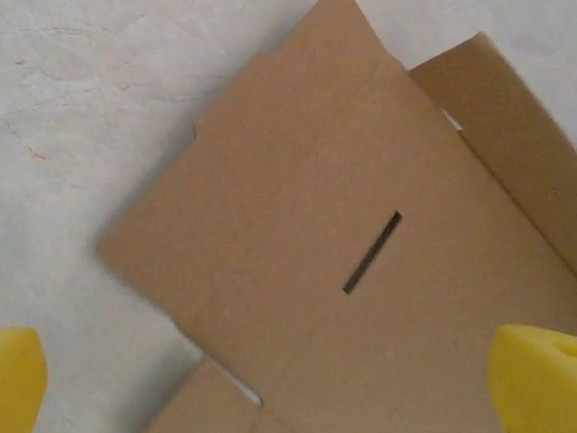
(1) How far apart sideways are the gripper tips and the cardboard at pixel 342,244, and in what direction (cm)? Tell me briefly.
Solution: Something like 3.1 centimetres right.
(2) Along the gripper's axis, how far is the cardboard at pixel 342,244 ahead of the jaws (cm)? Tell me briefly.
Solution: Approximately 9.3 centimetres.
